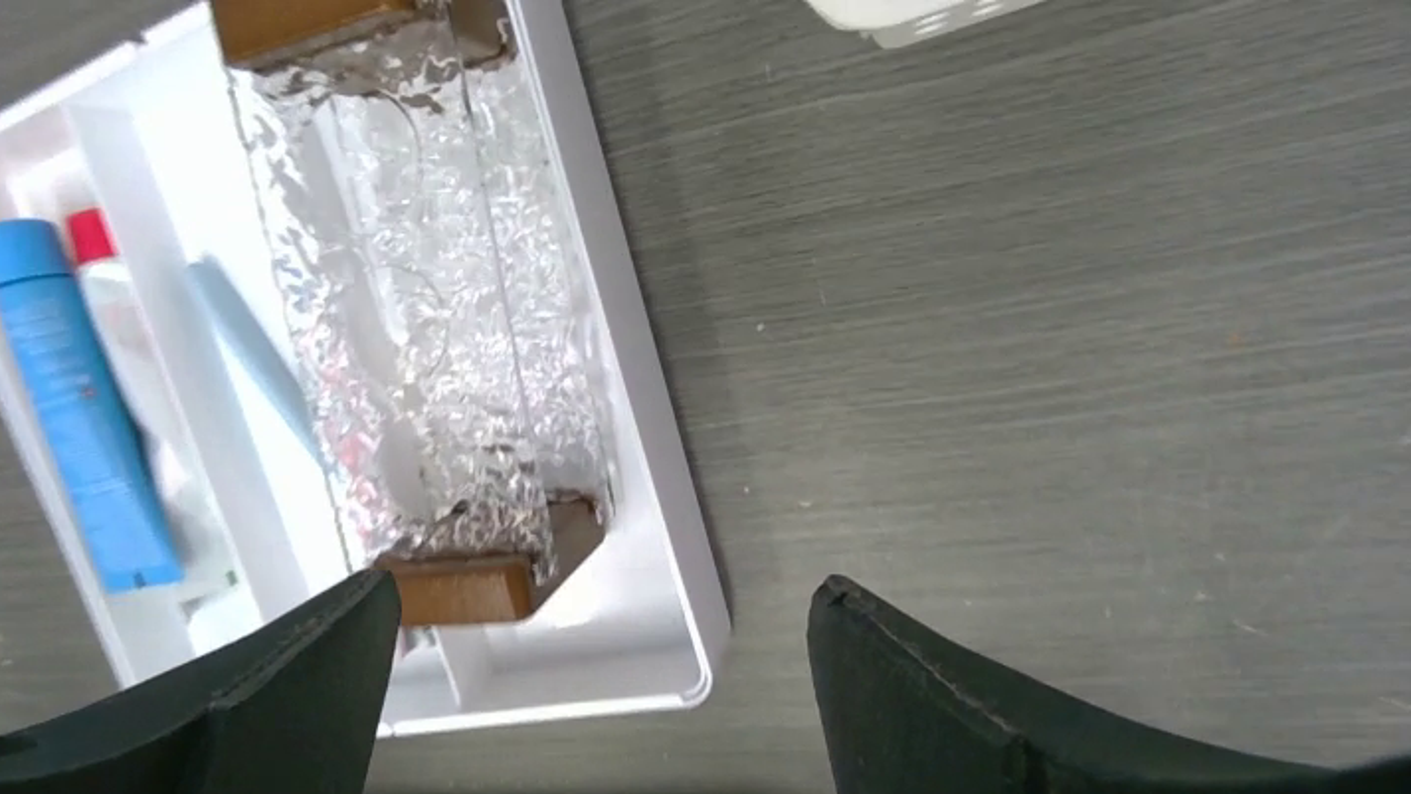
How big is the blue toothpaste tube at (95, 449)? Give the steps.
Physical size ~ 14.8 cm
Opposite edges: (9, 221), (147, 585)
Size in the image = sqrt((147 - 9)**2 + (585 - 221)**2) = 389 px
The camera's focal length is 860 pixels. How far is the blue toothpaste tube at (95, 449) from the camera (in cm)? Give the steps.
Depth = focal length * physical size / size in the image = 860 * 14.8 / 389 = 32.7 cm
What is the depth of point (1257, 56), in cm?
23.0
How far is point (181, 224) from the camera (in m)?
0.343
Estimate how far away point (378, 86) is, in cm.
23.6
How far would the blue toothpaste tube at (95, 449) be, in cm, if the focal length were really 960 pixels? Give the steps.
Depth = focal length * physical size / size in the image = 960 * 14.8 / 389 = 36.5 cm
